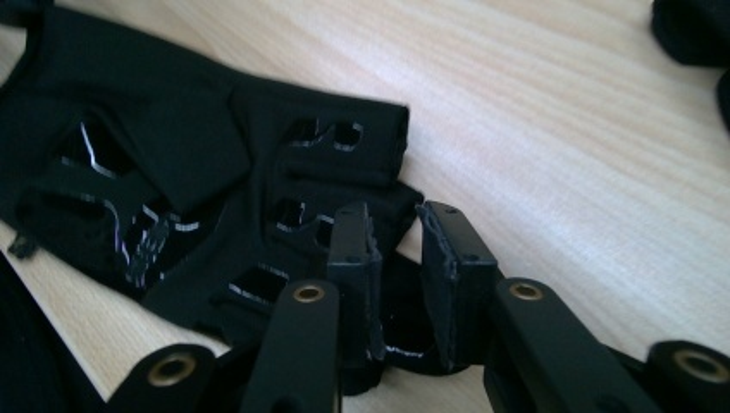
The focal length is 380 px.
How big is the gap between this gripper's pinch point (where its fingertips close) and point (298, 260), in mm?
30

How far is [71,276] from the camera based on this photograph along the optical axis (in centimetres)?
14.6

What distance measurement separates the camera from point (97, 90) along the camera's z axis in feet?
0.49

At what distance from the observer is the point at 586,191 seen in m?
0.13

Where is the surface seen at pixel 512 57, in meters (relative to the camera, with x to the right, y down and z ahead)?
(0.060, -0.061, 0.152)

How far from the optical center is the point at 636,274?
0.385ft

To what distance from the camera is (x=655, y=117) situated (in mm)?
134

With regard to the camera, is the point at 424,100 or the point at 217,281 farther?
the point at 424,100

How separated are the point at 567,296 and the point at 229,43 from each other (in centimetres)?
17.8

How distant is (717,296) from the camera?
0.367ft

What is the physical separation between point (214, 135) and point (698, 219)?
0.549 ft

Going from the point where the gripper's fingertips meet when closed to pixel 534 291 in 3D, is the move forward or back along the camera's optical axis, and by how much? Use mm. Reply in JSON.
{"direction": "back", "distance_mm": 43}

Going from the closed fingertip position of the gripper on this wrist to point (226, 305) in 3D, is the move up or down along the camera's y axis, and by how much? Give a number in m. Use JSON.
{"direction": "down", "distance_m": 0.023}

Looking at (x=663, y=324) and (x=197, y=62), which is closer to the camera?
(x=663, y=324)

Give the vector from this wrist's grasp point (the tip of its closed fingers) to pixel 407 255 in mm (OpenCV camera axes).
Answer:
(4, 9, 3)

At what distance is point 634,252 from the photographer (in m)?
0.12

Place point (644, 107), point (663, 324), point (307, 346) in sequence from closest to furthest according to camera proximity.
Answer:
1. point (307, 346)
2. point (663, 324)
3. point (644, 107)

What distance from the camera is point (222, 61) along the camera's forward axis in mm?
175

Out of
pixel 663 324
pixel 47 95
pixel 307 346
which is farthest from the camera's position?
pixel 47 95

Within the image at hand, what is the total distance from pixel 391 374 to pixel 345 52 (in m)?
0.13

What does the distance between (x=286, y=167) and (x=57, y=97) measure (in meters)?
0.11

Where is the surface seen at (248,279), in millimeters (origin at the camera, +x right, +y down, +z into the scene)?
(-35, 22, 113)

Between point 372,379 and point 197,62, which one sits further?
point 197,62

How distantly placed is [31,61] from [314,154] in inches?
5.60

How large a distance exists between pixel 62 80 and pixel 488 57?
0.18 metres

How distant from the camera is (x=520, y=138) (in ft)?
0.46

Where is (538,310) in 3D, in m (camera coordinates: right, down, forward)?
(0.030, 0.018, 0.063)
